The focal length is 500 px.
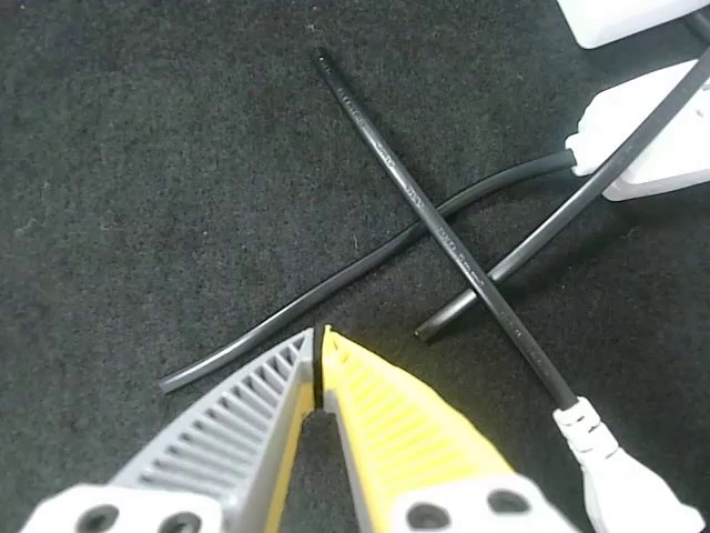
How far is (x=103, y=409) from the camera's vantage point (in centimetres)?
14.5

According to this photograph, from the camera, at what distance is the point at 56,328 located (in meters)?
0.150

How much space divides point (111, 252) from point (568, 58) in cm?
15.2

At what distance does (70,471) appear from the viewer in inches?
5.60

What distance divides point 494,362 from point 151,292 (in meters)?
0.101

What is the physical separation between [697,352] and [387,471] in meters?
0.106

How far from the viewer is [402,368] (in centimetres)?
14.2

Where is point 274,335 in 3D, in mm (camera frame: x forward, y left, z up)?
(146, 20, -22)

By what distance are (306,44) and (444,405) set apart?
0.395 feet

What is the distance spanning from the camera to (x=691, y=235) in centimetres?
14.5

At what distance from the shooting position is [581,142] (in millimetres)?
139

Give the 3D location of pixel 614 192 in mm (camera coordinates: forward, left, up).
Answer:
(139, -74, 18)

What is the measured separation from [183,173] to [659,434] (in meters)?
0.154

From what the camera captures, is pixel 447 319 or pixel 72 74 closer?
pixel 447 319

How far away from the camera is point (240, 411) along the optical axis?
0.096 metres

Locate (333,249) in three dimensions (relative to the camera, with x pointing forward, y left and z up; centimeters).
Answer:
(15.0, 0.3, 0.3)

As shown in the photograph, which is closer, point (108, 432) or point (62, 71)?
point (108, 432)

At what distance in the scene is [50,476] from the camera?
0.142m

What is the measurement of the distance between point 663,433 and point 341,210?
10.7cm

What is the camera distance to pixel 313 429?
0.140 metres

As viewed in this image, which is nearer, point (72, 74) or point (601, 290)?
point (601, 290)
